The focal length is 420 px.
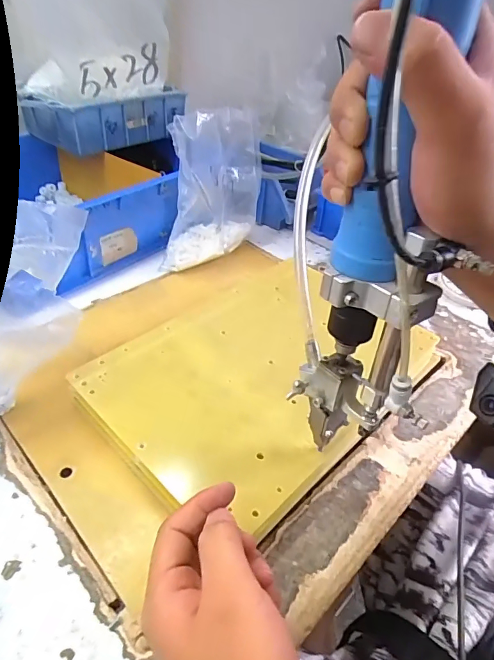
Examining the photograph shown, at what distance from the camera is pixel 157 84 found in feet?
1.848

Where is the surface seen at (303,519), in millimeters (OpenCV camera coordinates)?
(41, 137, 305)

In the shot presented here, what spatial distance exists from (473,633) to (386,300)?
0.306 m

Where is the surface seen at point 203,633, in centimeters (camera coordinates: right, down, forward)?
(-1.8, 12.5, 17.5)

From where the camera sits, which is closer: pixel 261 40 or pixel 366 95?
pixel 366 95

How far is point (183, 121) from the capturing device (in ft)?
1.366

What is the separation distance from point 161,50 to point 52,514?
0.551 metres

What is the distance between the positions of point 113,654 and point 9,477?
0.146 metres

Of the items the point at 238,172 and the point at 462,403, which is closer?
the point at 462,403

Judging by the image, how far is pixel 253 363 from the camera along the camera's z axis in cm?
38.0

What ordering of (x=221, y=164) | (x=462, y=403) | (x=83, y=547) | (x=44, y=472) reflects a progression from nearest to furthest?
(x=83, y=547)
(x=44, y=472)
(x=462, y=403)
(x=221, y=164)

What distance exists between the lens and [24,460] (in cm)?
32.6

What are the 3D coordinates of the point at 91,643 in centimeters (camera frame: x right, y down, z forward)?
(-8.9, 17.8, 24.0)

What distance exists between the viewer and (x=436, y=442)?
1.211 ft

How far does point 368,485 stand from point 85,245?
1.253 ft

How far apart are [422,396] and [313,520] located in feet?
0.574

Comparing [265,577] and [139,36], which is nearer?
[265,577]

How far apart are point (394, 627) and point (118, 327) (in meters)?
0.379

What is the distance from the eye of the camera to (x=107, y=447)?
0.337m

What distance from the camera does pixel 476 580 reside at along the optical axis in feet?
1.215

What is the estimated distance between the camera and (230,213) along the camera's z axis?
56.7cm

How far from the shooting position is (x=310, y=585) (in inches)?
10.74

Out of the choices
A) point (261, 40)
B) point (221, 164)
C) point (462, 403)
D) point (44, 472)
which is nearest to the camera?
point (44, 472)
